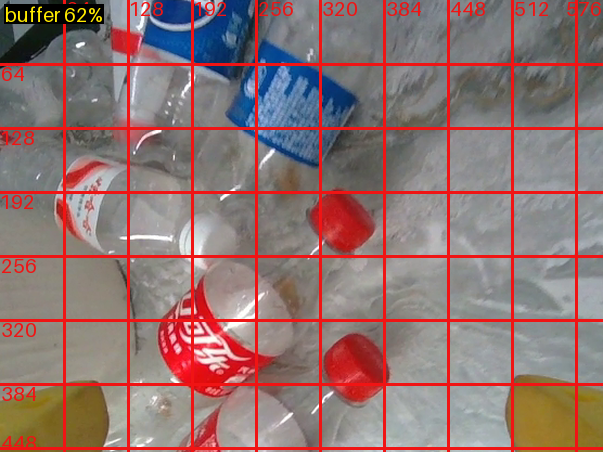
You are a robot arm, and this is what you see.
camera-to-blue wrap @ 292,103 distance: 19.7cm
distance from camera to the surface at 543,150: 19.1cm
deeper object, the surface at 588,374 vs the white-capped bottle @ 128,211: the white-capped bottle @ 128,211
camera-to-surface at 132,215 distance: 24.5cm
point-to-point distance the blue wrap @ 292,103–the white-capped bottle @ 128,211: 11.9cm
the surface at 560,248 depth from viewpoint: 18.6cm
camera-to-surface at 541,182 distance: 19.1cm
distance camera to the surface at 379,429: 22.7cm
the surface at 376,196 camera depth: 23.2cm
